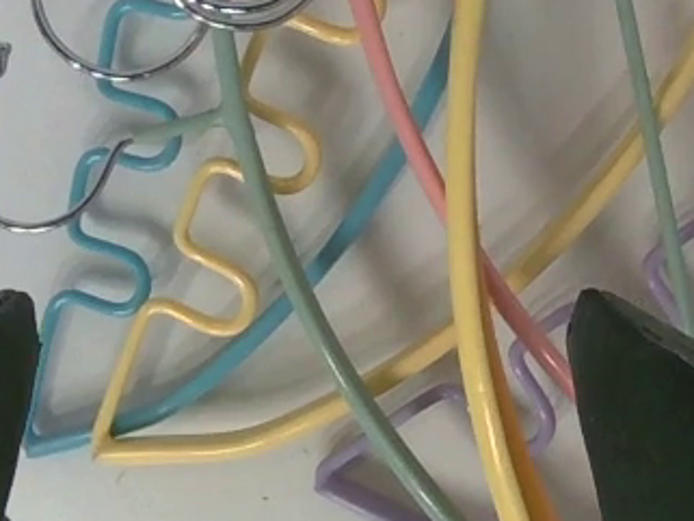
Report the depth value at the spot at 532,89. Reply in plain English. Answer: I'd estimate 280 mm.
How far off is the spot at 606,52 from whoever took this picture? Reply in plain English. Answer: That's 277 mm.
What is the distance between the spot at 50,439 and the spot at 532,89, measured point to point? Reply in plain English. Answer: They're about 193 mm apart.
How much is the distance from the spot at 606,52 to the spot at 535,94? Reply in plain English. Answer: It comes to 24 mm.
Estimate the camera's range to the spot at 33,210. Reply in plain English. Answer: Approximately 302 mm.
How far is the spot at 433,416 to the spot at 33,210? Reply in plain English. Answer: They're about 145 mm apart.
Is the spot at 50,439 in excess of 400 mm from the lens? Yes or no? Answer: no
